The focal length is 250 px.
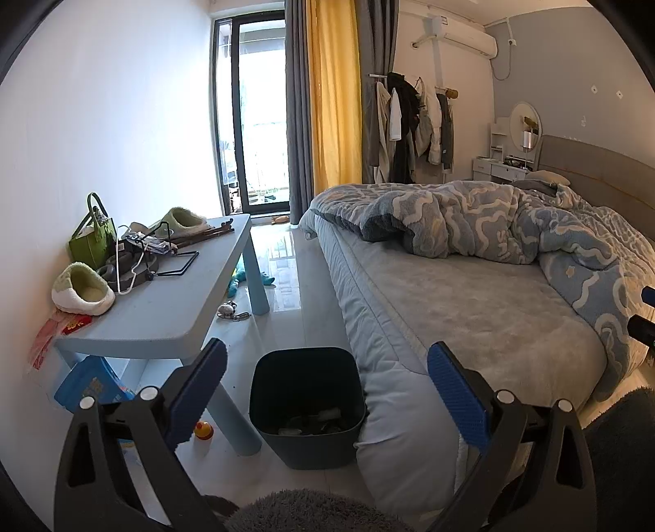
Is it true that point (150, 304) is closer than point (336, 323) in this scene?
Yes

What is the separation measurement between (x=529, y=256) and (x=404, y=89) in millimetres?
1761

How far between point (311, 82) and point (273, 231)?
1.342 m

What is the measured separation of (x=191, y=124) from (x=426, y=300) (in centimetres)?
195.4

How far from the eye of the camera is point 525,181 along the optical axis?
1.385m

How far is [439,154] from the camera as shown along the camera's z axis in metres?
1.940

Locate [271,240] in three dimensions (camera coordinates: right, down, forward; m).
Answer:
(-0.428, -0.251, 1.963)

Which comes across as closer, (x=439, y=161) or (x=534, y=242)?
(x=534, y=242)

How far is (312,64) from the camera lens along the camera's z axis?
1.558 metres

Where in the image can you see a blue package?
(92, 385)

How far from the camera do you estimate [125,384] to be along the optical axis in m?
0.635

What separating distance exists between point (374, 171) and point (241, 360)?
1753mm

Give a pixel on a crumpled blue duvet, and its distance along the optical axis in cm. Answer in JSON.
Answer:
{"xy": [491, 221], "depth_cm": 55.7}

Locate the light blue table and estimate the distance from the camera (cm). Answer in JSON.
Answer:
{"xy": [172, 303], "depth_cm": 42.5}

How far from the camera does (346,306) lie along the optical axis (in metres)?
0.700

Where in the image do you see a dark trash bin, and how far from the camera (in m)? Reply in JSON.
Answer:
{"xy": [307, 403], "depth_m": 0.644}

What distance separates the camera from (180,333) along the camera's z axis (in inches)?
13.79

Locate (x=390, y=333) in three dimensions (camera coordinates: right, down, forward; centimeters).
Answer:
(11.2, 10.8, 41.7)

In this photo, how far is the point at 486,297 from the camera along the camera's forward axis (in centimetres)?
40.7

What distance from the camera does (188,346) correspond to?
13.97 inches

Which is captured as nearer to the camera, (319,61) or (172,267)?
(172,267)

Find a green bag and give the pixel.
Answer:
(92, 242)
